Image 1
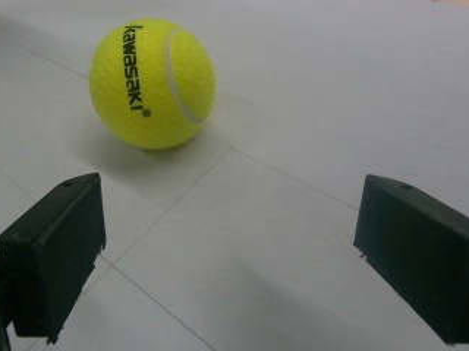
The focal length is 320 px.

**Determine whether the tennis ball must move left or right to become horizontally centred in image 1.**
Right.

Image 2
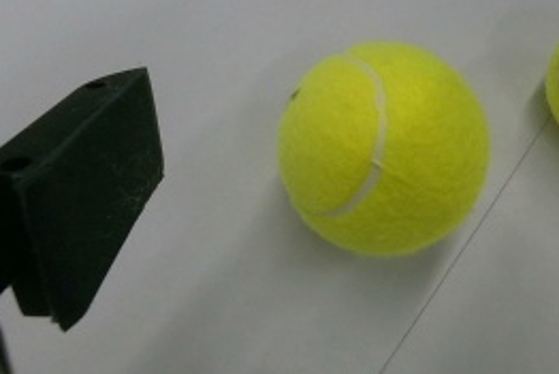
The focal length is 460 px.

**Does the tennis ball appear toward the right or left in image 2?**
Right.

